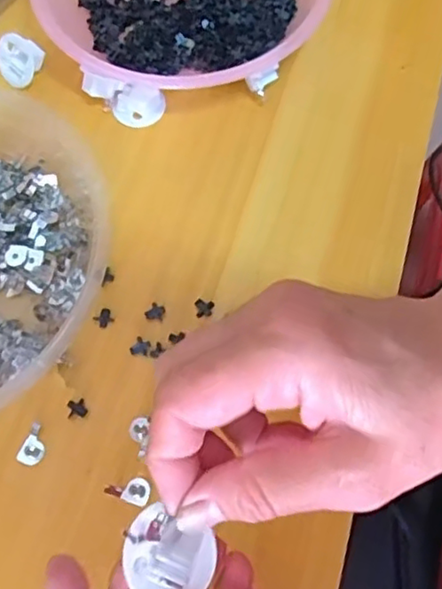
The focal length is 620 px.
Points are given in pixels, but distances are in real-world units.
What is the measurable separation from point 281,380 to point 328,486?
0.036 meters

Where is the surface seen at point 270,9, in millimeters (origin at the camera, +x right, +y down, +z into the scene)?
(32, -187, 389)

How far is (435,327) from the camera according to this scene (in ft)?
0.689

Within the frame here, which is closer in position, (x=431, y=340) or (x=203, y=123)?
(x=431, y=340)

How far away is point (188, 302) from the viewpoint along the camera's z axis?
1.104 ft

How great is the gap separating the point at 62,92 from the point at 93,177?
10.4 centimetres

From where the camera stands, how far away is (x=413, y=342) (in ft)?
0.654

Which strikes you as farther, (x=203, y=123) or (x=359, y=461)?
(x=203, y=123)

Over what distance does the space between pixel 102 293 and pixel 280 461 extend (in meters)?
0.166

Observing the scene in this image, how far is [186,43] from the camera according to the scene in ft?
1.285

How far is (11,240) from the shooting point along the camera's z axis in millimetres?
338

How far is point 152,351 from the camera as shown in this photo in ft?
1.073

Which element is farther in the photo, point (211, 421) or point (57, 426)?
point (57, 426)

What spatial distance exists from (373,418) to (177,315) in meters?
0.161

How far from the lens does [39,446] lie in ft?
1.023

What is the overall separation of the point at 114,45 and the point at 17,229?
0.140 metres

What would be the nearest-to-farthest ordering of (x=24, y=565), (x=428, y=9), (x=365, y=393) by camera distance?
1. (x=365, y=393)
2. (x=24, y=565)
3. (x=428, y=9)

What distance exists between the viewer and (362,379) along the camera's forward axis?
0.189m

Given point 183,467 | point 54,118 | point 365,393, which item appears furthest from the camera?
point 54,118

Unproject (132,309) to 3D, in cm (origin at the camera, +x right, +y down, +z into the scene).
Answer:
(-4.7, 0.7, 33.6)

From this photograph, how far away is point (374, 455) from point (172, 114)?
0.259m

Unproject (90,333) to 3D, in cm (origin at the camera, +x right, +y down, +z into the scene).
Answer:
(-6.8, 2.0, 33.0)

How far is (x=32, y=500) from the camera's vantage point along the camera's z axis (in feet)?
1.003
